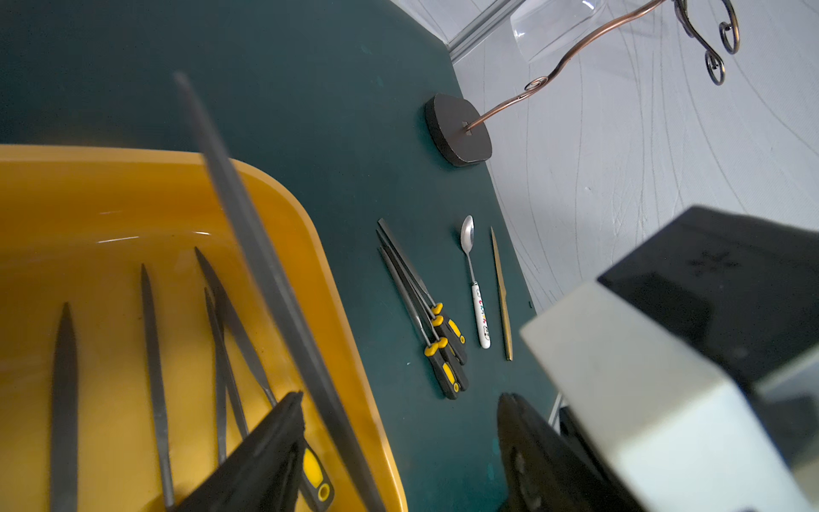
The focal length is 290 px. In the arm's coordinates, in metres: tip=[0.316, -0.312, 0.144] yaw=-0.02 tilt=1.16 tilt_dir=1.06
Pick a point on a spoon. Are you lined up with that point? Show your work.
Spoon: at (476, 301)
Going straight down, the gripper lands at: (250, 407)
Gap right in the image ≈ 0.276 m
Gap up in the image ≈ 0.123 m
Image right, in the arm's axes = (cos(yaw), sin(yaw)) = (cos(-0.02), sin(-0.02)) = (1.000, -0.020)
Image up, in the arm's axes = (-sin(yaw), cos(yaw)) = (0.020, 1.000)
Move = gap right × image right + gap up × image up = 0.276 × (1.000, -0.020) + 0.123 × (0.020, 1.000) = (0.278, 0.117) m
New position = tip + move = (0.316, -0.312) + (0.278, 0.117) = (0.594, -0.195) m
Distance to move = √(0.278² + 0.117²) = 0.302 m
Lined up (within 0.02 m)? 0.302 ≥ 0.02, so no
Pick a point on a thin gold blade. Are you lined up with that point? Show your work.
Thin gold blade: at (502, 301)
Going straight down, the gripper lands at: (250, 407)
Gap right in the image ≈ 0.363 m
Gap up in the image ≈ 0.142 m
Image right, in the arm's axes = (cos(yaw), sin(yaw)) = (cos(-0.02), sin(-0.02)) = (1.000, -0.020)
Image up, in the arm's axes = (-sin(yaw), cos(yaw)) = (0.020, 1.000)
Move = gap right × image right + gap up × image up = 0.363 × (1.000, -0.020) + 0.142 × (0.020, 1.000) = (0.366, 0.135) m
New position = tip + move = (0.316, -0.312) + (0.366, 0.135) = (0.682, -0.177) m
Distance to move = √(0.366² + 0.135²) = 0.390 m
Lined up (within 0.02 m)? 0.390 ≥ 0.02, so no
